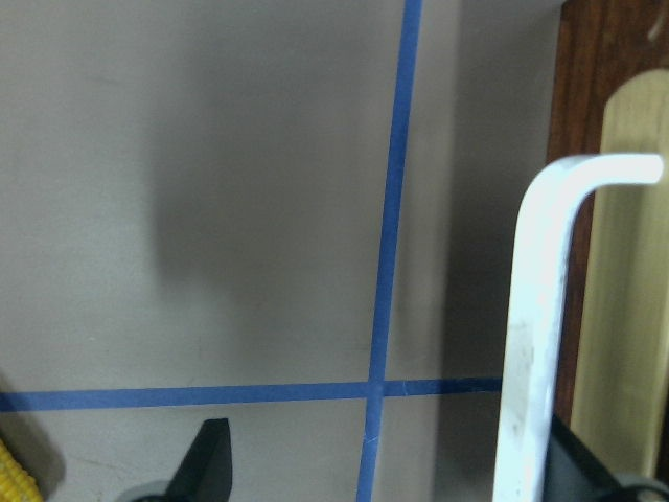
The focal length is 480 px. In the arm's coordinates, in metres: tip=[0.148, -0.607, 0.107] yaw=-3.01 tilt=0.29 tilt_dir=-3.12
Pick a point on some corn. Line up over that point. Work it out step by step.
Corn: pixel (17, 485)
Where the gripper would land: (302, 329)
Error right in the picture ≈ -0.138 m
Error up in the picture ≈ -0.051 m
Picture right, in the arm's axes = (cos(yaw), sin(yaw)) = (cos(-3.01), sin(-3.01)) = (-0.991, -0.131)
Picture up, in the arm's axes = (-sin(yaw), cos(yaw)) = (0.131, -0.991)
Move = error right * picture right + error up * picture up = -0.138 * (-0.991, -0.131) + (-0.051) * (0.131, -0.991) = (0.130, 0.069) m
Goal = tip + move = (0.148, -0.607) + (0.130, 0.069) = (0.278, -0.538) m
Distance to move = sqrt(0.130^2 + 0.069^2) = 0.147 m
Lined up already (within 0.02 m)? 0.147 >= 0.02, so no
